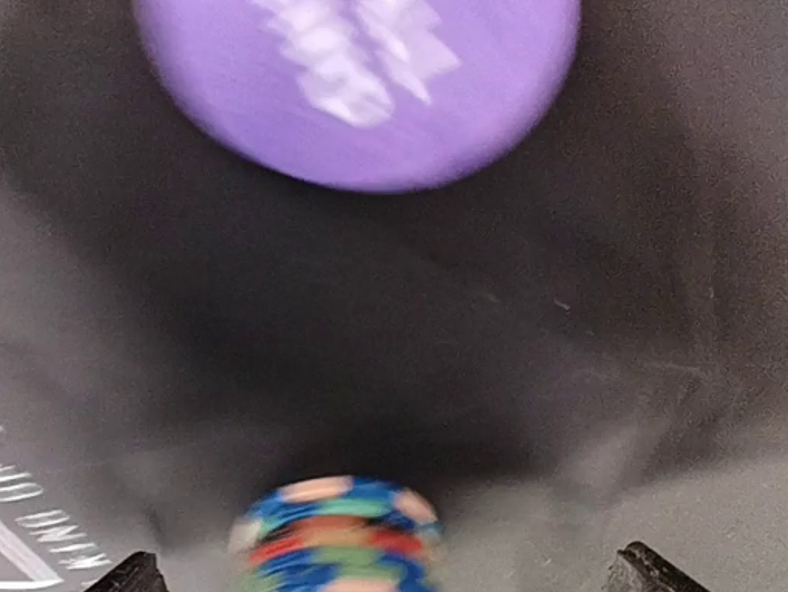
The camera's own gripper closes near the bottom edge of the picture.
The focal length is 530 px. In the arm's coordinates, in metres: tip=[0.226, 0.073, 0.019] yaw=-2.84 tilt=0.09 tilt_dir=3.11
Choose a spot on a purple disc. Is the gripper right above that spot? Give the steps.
Purple disc: at (373, 70)
Where the gripper would land: (382, 538)
Gap right in the image ~ 0.000 m
Gap up in the image ~ 0.089 m
Image right, in the arm's axes = (cos(yaw), sin(yaw)) = (cos(-2.84), sin(-2.84)) = (-0.955, -0.297)
Image up, in the arm's axes = (-sin(yaw), cos(yaw)) = (0.297, -0.955)
Move = gap right * image right + gap up * image up = 0.000 * (-0.955, -0.297) + 0.089 * (0.297, -0.955) = (0.026, -0.085) m
Target = tip + move = (0.226, 0.073) + (0.026, -0.085) = (0.252, -0.012) m
Length of the move = sqrt(0.026**2 + (-0.085)**2) = 0.089 m
Lined up (within 0.02 m)? 0.089 >= 0.02, so no
